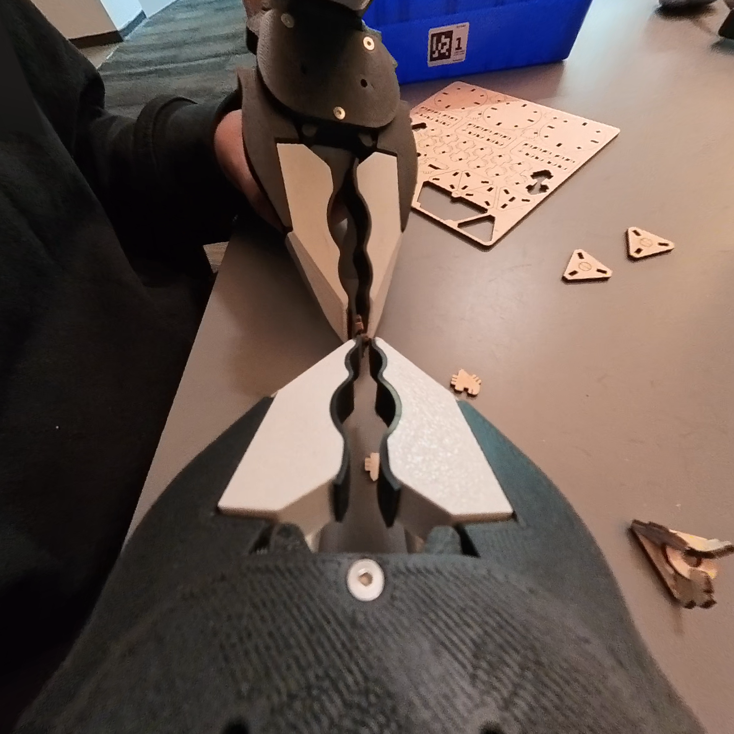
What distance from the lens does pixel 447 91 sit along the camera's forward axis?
331mm

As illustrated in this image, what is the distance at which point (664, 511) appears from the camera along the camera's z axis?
0.142 m

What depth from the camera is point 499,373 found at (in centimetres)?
18.3

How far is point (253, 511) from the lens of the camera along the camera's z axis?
0.209 ft

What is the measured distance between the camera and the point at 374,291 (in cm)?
16.7

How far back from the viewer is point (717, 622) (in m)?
0.123

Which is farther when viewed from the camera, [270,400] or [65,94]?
[65,94]

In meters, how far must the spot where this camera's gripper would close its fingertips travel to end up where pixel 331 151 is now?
0.105

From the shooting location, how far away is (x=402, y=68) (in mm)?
343

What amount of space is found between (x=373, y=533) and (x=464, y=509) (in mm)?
104

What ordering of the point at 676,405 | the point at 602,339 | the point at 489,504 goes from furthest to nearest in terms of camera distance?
the point at 602,339 → the point at 676,405 → the point at 489,504

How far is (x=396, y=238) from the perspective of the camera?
6.73 inches

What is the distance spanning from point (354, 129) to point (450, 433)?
0.162 meters

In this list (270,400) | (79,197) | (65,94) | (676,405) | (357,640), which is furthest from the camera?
(65,94)

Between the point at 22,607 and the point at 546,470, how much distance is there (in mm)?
259

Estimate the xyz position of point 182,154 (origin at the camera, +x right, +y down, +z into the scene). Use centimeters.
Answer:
(-13.0, -15.0, 21.7)

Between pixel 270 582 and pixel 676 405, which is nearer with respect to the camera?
pixel 270 582

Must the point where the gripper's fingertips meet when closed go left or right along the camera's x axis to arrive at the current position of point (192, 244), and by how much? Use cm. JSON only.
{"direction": "left", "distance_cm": 15.7}

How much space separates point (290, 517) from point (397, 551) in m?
0.105

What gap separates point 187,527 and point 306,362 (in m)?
0.145

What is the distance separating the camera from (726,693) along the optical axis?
0.375ft

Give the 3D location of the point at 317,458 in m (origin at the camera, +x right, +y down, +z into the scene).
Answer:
(-0.012, 0.022, 0.075)

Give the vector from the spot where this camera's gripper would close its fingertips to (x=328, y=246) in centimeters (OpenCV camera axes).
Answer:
(-2.0, -4.7, 0.4)

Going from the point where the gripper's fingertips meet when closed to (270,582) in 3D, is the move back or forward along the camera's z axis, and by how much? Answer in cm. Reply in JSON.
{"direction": "back", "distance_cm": 10.3}

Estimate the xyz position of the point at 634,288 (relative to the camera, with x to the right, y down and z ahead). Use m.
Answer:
(0.173, -0.051, 0.199)

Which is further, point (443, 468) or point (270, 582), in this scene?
point (443, 468)

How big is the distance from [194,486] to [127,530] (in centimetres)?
15.7
